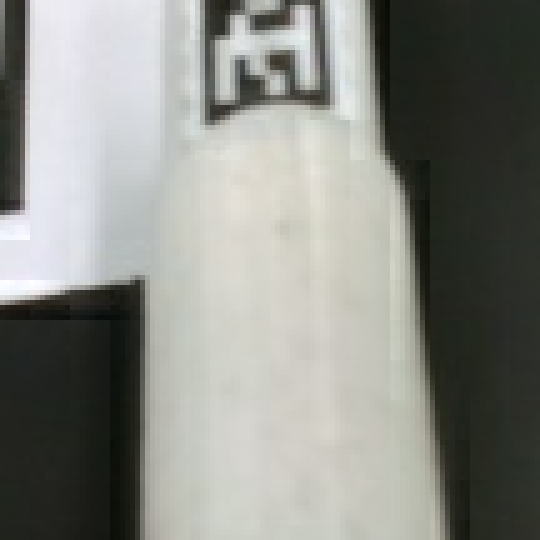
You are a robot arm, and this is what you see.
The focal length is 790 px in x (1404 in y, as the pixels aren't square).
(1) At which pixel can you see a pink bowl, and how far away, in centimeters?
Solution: No pink bowl in view, so I can't say.
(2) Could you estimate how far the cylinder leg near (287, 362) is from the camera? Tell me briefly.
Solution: About 9.9 centimeters from the camera.
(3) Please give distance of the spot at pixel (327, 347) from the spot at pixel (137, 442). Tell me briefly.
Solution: About 5.6 centimeters.
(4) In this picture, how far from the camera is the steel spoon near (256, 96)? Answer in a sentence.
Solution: There isn't a steel spoon in this view.
